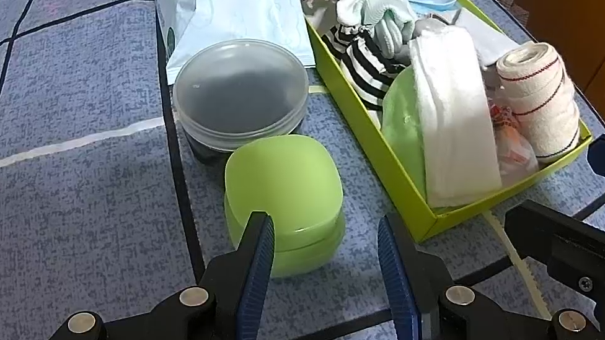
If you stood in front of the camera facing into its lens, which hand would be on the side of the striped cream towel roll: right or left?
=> left
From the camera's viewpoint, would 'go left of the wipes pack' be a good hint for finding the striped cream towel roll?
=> no
